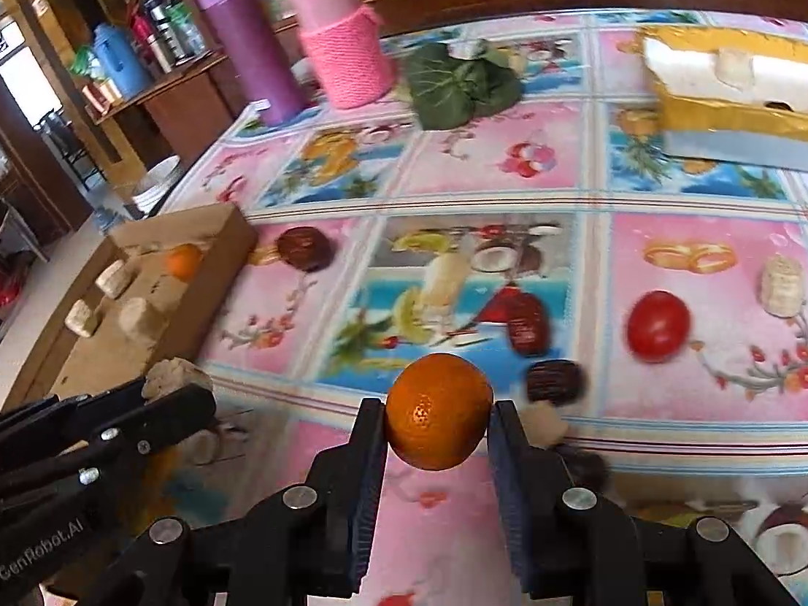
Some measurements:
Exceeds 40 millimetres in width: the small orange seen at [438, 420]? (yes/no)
no
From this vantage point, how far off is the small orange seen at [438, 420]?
Around 108 millimetres.
